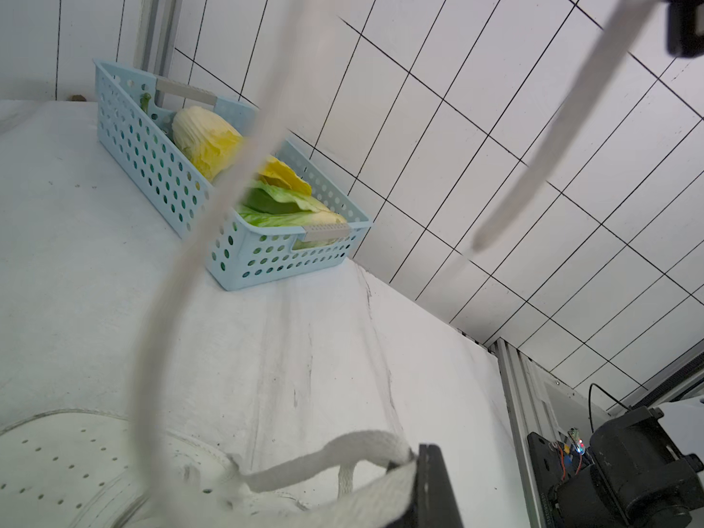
Operator question: is the pale blue perforated plastic basket at (251, 254) on the right of the gripper? Reply YES or NO.
NO

Along the gripper's pointing direction, would the pale blue perforated plastic basket at (251, 254) lie beyond a 10cm advance? Reply YES or NO.
YES

